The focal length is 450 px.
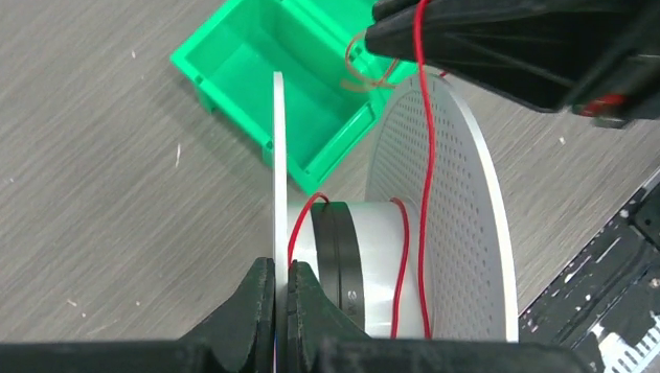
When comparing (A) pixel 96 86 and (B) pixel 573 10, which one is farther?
(A) pixel 96 86

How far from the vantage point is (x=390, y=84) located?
0.46 metres

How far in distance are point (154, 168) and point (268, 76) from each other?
0.515ft

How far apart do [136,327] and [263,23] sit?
34.3 centimetres

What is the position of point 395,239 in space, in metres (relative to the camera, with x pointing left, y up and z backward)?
(-0.027, -0.022, -0.189)

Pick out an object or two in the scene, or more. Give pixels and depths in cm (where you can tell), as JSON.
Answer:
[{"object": "thin red cable", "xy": [428, 114]}, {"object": "hub", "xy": [366, 260], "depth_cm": 18.2}]

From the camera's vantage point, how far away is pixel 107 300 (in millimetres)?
434

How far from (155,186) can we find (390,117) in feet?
1.06

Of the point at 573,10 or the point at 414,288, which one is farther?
the point at 414,288

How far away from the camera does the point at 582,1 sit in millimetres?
126

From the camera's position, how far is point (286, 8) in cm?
42.8

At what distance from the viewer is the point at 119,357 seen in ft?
0.10

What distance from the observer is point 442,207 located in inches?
6.62

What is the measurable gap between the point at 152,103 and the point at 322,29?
0.647ft

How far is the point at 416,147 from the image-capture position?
0.19 metres

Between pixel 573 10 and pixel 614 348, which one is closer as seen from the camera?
pixel 573 10

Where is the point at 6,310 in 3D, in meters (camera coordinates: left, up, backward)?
(0.327, -0.126, -0.419)

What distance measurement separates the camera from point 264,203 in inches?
18.58
